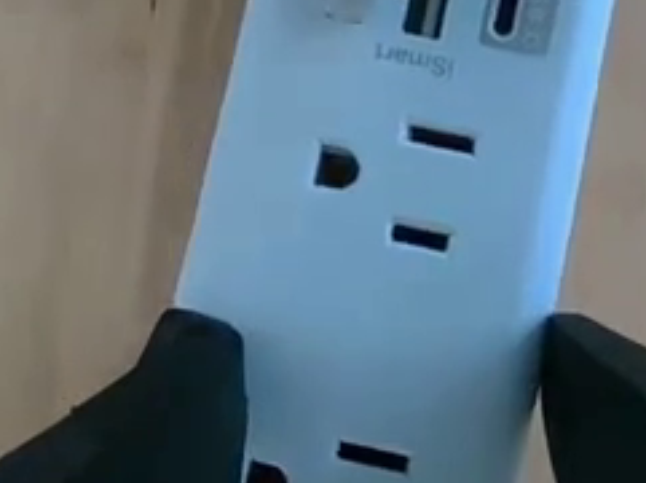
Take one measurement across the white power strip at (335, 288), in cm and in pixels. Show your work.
Actual span ≈ 4.1 cm
Opposite edges: (186, 260), (539, 328)
Apparent span = √((539 - 186)² + (328 - 260)²) = 359 px
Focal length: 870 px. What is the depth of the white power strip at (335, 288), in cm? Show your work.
Depth = focal length · actual span / apparent span = 870 · 4.1 / 359 = 9.9 cm
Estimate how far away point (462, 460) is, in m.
0.096
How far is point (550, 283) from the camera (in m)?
0.099
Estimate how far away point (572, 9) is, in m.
0.100
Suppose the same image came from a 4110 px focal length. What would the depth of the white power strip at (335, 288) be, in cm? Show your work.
Depth = focal length · actual span / apparent span = 4110 · 4.1 / 359 = 46.9 cm
